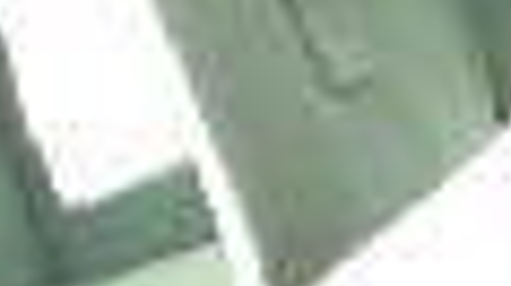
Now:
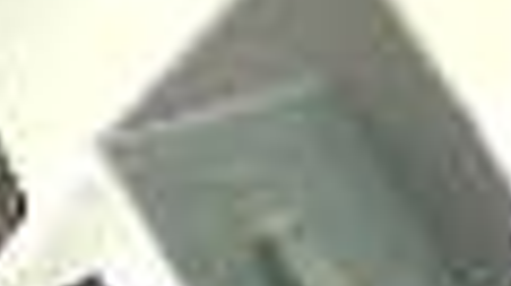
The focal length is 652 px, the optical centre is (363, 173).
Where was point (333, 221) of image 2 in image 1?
out of view
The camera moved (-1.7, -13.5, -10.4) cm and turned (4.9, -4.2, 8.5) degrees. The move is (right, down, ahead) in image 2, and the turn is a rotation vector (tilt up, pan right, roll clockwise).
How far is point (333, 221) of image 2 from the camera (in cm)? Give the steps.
Match in image 1: out of view, so can't triangulate
Depth by eye: about 31.2 cm
